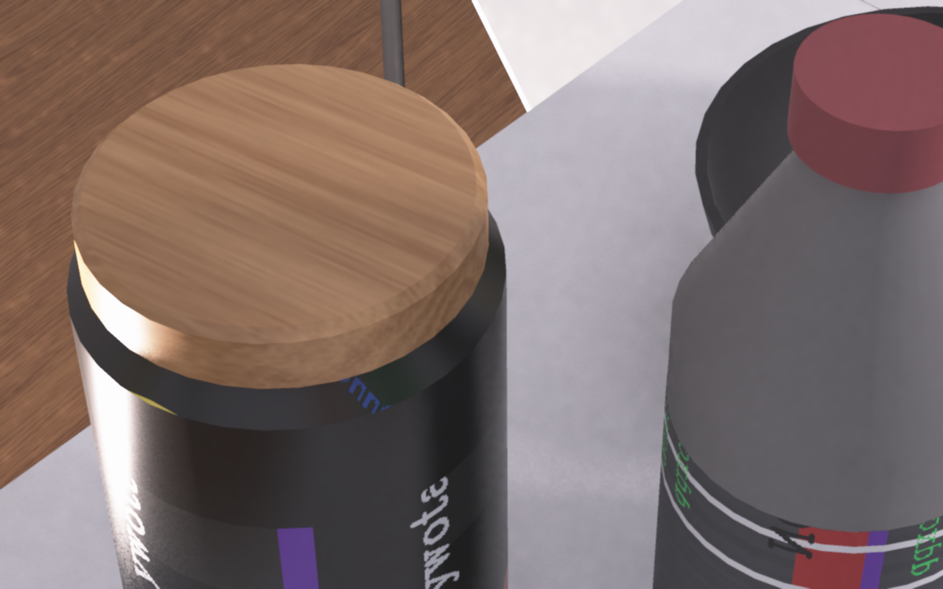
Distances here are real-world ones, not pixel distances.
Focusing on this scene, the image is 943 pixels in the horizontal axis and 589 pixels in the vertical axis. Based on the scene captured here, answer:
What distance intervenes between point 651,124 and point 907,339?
28.1 centimetres

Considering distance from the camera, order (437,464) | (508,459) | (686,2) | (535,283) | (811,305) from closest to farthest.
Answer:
1. (811,305)
2. (437,464)
3. (508,459)
4. (535,283)
5. (686,2)

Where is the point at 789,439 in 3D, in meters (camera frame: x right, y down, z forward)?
(0.054, 0.024, 0.381)

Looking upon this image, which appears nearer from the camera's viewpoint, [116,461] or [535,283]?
[116,461]

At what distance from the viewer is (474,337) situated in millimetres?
403

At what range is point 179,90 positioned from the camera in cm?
42.4

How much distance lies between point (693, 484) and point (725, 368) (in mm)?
30

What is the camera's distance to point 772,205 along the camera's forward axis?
0.38 m

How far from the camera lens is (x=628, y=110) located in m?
0.65

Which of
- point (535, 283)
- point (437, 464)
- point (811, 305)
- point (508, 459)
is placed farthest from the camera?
point (535, 283)

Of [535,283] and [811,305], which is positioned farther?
[535,283]

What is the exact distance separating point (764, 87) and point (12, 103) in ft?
7.53

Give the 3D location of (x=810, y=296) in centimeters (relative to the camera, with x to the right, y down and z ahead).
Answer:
(5.6, 0.0, 37.3)

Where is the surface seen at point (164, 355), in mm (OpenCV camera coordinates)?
(-53, 10, 388)

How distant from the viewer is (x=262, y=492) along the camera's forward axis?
0.40m

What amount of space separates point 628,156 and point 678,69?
0.04 metres

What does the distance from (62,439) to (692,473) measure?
2.04 metres

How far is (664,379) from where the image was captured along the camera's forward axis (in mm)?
575

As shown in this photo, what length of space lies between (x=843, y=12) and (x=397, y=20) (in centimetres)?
43.8

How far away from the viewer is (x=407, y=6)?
292.0cm

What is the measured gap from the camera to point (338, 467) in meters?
0.40

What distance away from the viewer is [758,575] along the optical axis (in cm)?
40.7
